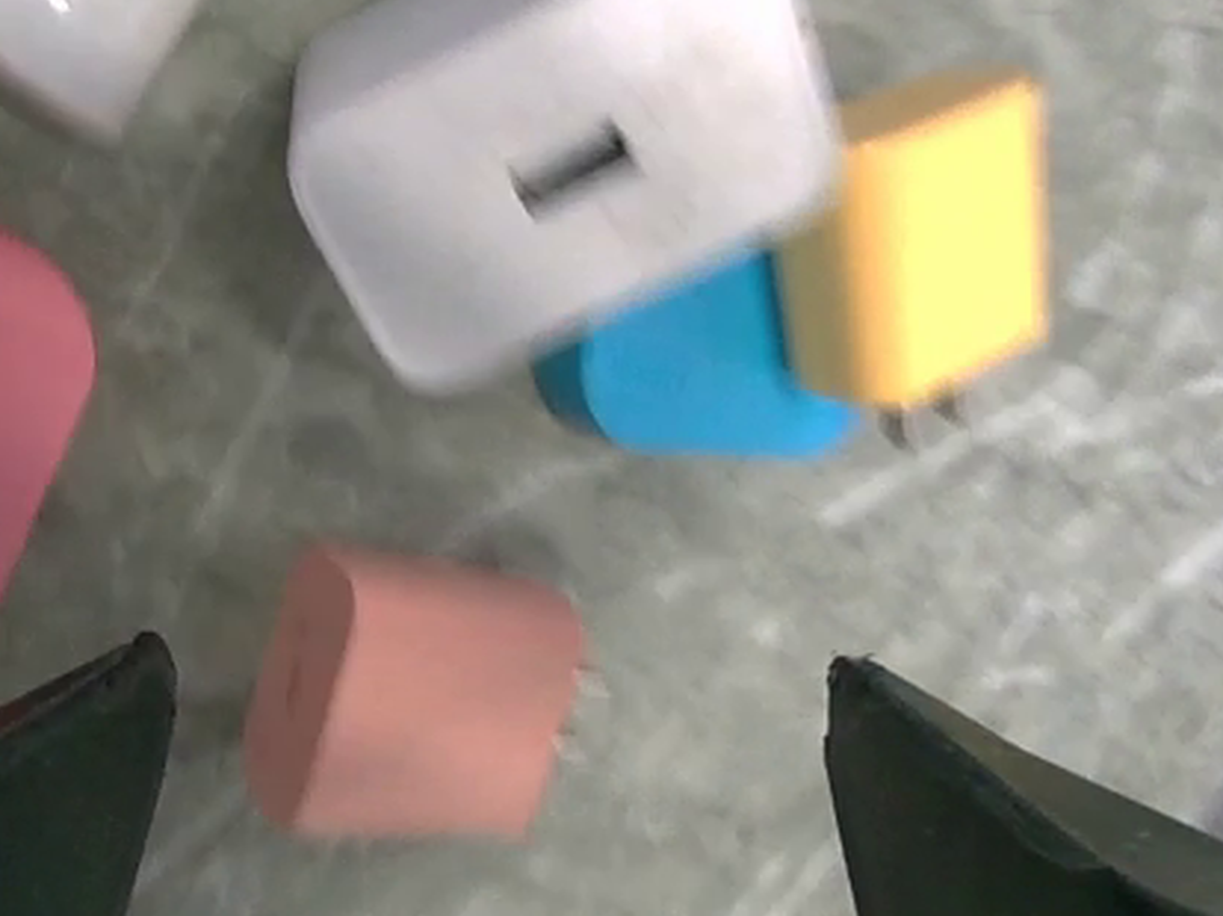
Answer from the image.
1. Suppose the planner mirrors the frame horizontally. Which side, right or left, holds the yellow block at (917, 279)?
left
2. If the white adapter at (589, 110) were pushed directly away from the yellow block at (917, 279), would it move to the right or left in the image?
left
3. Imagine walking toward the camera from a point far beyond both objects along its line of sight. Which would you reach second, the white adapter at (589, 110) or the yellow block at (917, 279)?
the white adapter
